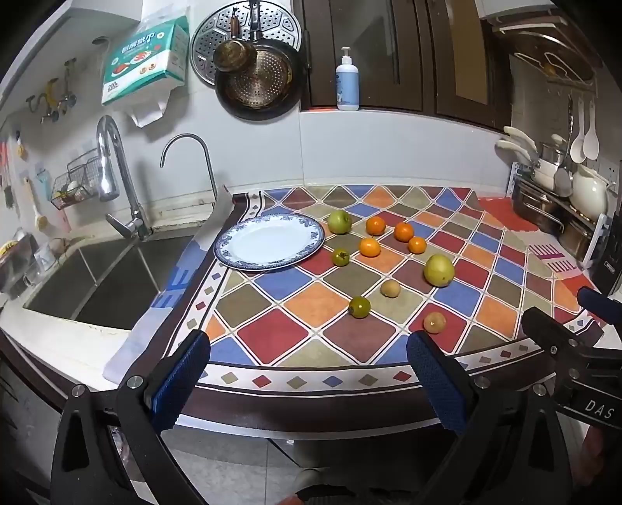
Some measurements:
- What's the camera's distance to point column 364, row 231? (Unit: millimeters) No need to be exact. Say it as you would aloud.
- Four hundred ninety-one millimetres
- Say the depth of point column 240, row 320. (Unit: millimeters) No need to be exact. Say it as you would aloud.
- Three hundred eleven millimetres
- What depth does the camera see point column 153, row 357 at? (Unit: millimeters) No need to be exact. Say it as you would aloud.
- Two hundred fifty-four millimetres
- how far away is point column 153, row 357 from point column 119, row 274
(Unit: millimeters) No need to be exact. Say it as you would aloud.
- Three hundred fifty-one millimetres
